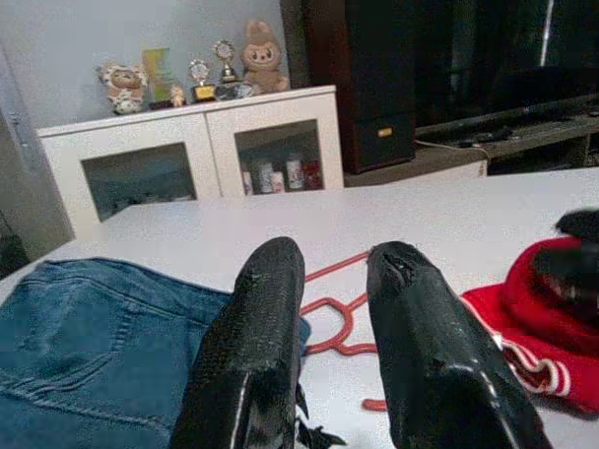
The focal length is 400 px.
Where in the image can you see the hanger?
(337, 309)

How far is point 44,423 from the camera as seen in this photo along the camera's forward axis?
170 millimetres

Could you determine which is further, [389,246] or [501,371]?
[389,246]

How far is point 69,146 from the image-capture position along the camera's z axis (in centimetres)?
91.5

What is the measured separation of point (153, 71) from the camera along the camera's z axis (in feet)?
3.967

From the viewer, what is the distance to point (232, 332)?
0.064 m

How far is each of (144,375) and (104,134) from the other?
0.828 meters

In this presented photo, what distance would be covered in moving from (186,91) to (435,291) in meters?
1.347

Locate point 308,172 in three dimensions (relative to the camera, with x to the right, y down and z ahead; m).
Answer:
(0.026, -0.155, 1.202)

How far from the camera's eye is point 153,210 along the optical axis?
0.818 metres

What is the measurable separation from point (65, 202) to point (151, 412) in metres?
0.880

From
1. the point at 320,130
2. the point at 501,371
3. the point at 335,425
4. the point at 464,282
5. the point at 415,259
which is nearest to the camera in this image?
the point at 501,371

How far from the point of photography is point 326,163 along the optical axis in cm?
116.3

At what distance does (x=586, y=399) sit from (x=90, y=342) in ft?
1.103

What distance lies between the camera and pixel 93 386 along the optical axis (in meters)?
0.238

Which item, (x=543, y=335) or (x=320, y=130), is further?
(x=320, y=130)

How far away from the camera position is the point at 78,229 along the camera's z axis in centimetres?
96.6

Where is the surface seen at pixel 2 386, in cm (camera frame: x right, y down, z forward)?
(-13.7, 7.5, 18.3)
